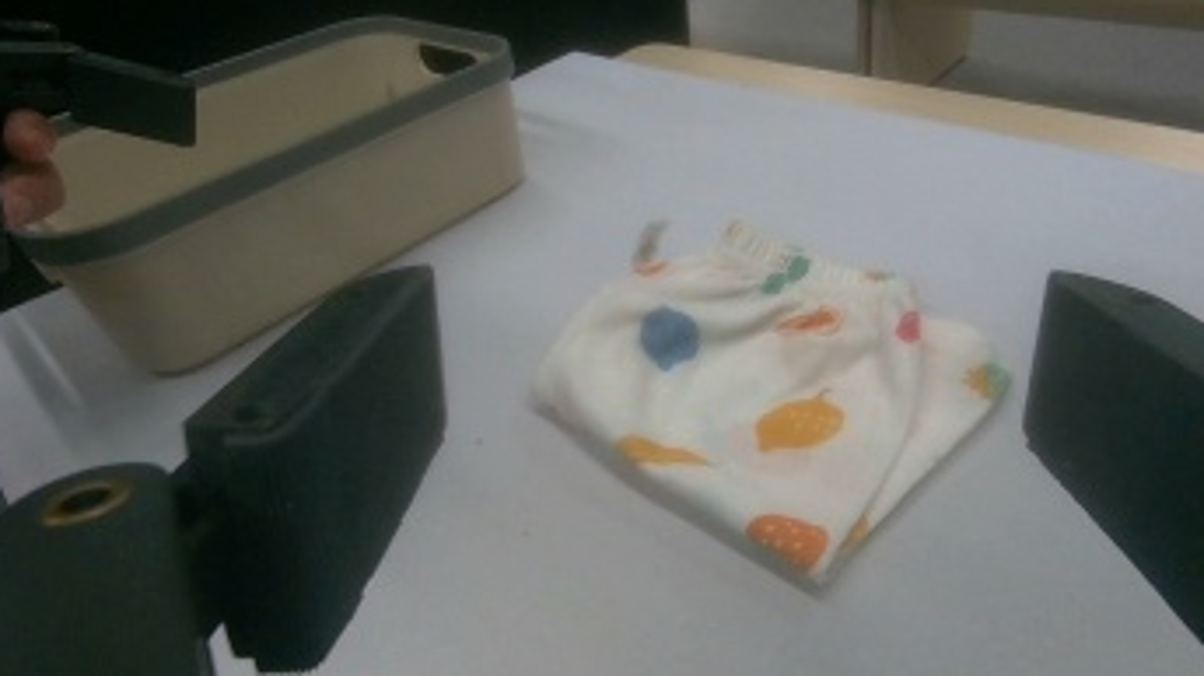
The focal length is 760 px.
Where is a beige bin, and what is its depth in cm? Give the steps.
Pixel: (358, 141)
Edge pixels: (66, 283), (510, 60)
Size in pixels = sqrt((510 - 66)^2 + (283 - 60)^2) = 497 px
Real size ≈ 24.6 cm
Depth = focal length * real size / size in pixels = 760 * 24.6 / 497 = 37.6 cm
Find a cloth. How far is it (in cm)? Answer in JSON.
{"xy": [754, 369], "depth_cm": 31.8}
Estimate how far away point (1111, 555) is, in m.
0.239
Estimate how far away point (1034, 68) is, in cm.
219.7
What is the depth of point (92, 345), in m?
0.405
